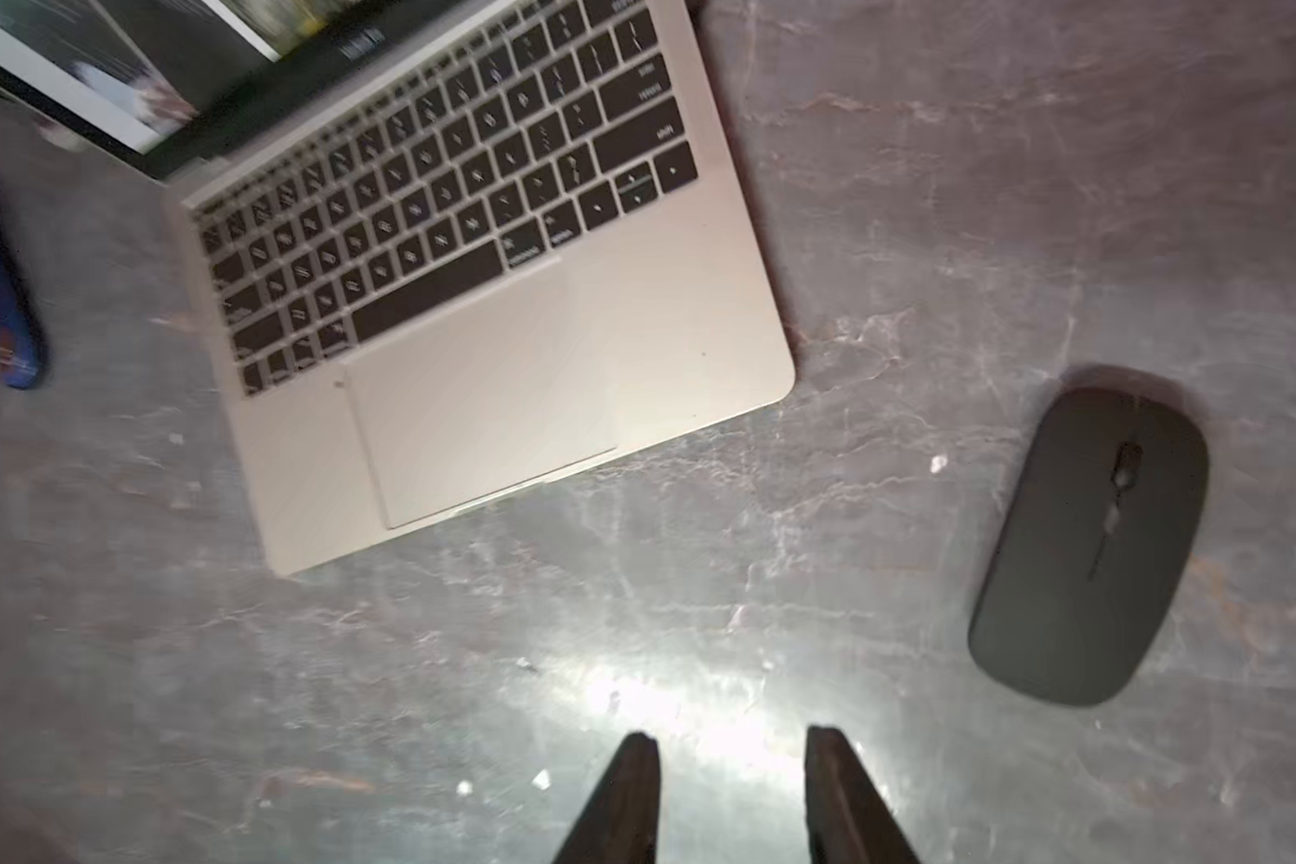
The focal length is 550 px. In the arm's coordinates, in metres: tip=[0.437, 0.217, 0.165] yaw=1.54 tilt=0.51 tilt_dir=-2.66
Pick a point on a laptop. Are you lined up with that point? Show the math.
Laptop: pixel (438, 151)
Going straight down, the gripper lands at: (820, 567)
Error right in the image ≈ -0.187 m
Error up in the image ≈ 0.181 m
Image right, in the arm's axes = (cos(yaw), sin(yaw)) = (cos(1.54), sin(1.54)) = (0.031, 1.000)
Image up, in the arm's axes = (-sin(yaw), cos(yaw)) = (-1.000, 0.031)
Move = error right × image right + error up × image up = -0.187 × (0.031, 1.000) + 0.181 × (-1.000, 0.031) = (-0.187, -0.181) m
Target = tip + move = (0.437, 0.217) + (-0.187, -0.181) = (0.250, 0.036) m
Distance to move = √((-0.187)² + (-0.181)²) = 0.260 m
Lined up (within 0.02 m)? 0.260 ≥ 0.02, so no
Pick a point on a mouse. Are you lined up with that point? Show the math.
Mouse: pixel (1114, 475)
Going straight down, the gripper lands at: (820, 567)
Error right in the image ≈ 0.107 m
Error up in the image ≈ 0.040 m
Image right, in the arm's axes = (cos(yaw), sin(yaw)) = (cos(1.54), sin(1.54)) = (0.031, 1.000)
Image up, in the arm's axes = (-sin(yaw), cos(yaw)) = (-1.000, 0.031)
Move = error right × image right + error up × image up = 0.107 × (0.031, 1.000) + 0.040 × (-1.000, 0.031) = (-0.037, 0.108) m
Target = tip + move = (0.437, 0.217) + (-0.037, 0.108) = (0.400, 0.325) m
Distance to move = √((-0.037)² + 0.108²) = 0.114 m
Lined up (within 0.02 m)? 0.114 ≥ 0.02, so no
